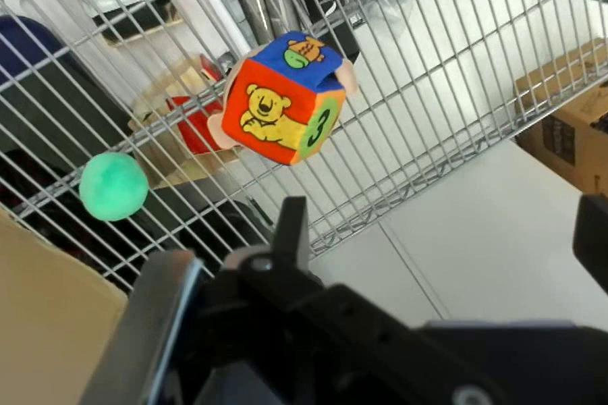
**Question:** Edge to edge, how wide is the cube? Answer in cm. Number only.
**Answer:** 11.0

**Question:** Estimate how far from the lens the cube is. Answer in cm. Number only.
**Answer:** 43.9

